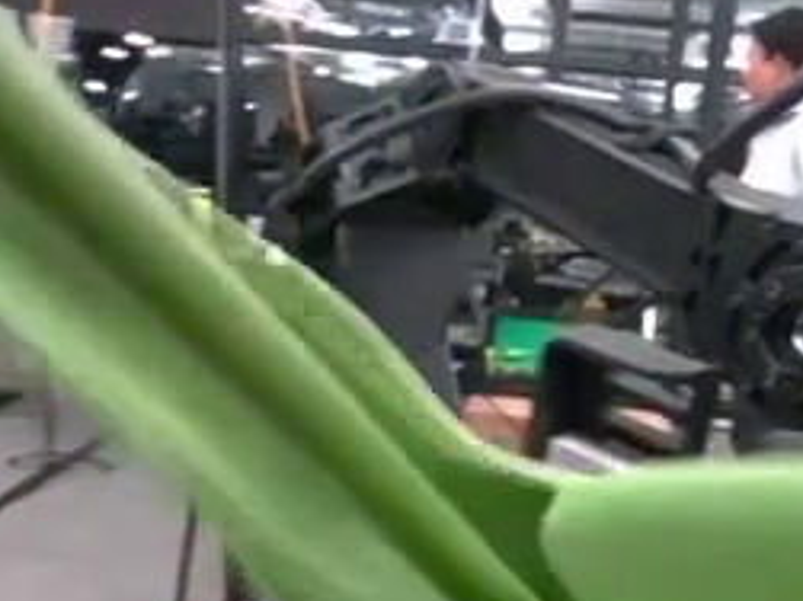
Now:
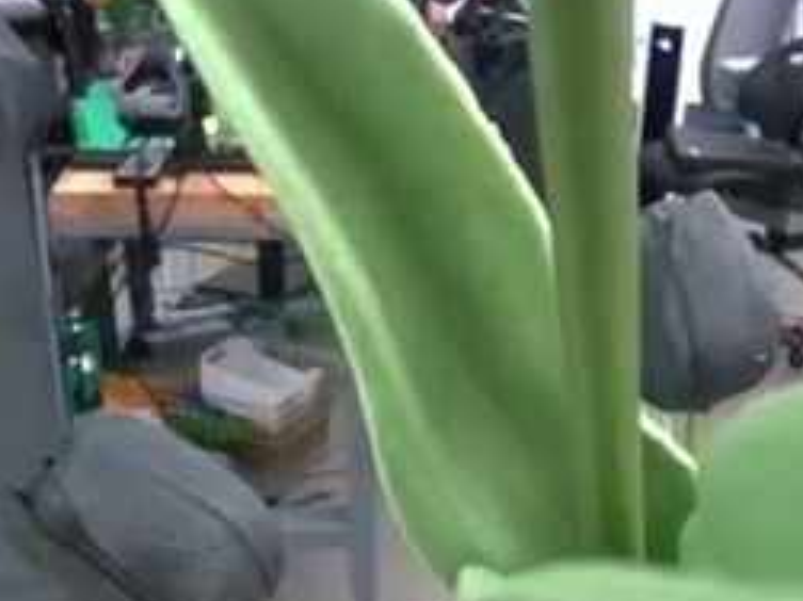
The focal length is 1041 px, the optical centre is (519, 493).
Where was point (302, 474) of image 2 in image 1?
out of view
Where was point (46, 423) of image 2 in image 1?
out of view
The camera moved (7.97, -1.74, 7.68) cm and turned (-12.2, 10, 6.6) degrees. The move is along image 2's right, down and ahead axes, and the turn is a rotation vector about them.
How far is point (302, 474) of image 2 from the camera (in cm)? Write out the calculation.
Match in image 1: out of view, so can't triangulate
Depth by eye ~ 196.1 cm
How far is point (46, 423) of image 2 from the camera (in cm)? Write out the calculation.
Match in image 1: out of view, so can't triangulate
Depth by eye ~ 39.3 cm
